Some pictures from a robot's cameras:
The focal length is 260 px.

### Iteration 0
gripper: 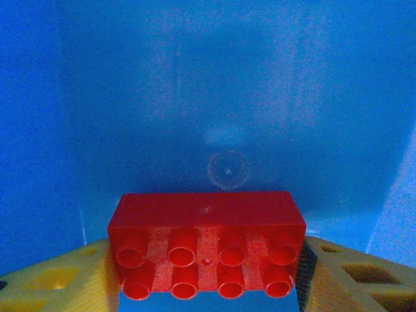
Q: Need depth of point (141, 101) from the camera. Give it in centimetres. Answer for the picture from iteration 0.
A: 9.0 cm

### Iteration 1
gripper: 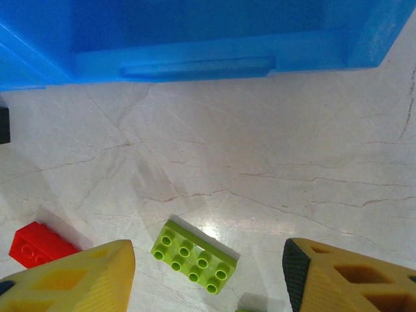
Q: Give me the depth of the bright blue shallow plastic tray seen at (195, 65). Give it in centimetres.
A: 11.6 cm
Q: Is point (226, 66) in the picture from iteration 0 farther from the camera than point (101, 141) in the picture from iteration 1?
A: nope
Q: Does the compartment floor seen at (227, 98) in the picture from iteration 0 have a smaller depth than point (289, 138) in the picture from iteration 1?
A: yep

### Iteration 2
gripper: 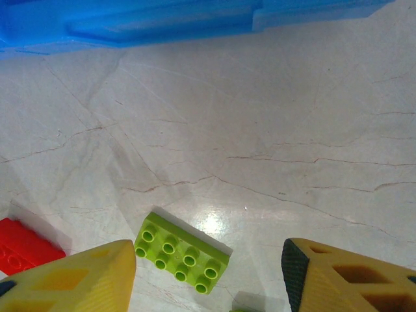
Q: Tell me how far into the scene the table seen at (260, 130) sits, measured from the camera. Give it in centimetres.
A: 14.5 cm
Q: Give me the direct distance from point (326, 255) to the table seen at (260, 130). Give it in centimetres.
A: 8.3 cm
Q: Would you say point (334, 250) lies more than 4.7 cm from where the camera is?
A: yep
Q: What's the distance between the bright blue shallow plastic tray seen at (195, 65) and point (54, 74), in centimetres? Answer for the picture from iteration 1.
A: 7.7 cm
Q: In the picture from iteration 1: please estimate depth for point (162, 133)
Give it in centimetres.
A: 18.9 cm
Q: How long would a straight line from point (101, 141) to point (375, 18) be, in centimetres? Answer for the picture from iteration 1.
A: 18.8 cm
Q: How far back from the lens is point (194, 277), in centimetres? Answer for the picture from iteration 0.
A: 8.4 cm
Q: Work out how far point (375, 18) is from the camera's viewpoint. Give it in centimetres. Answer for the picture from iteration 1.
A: 8.8 cm
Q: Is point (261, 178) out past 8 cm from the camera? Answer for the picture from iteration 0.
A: yep
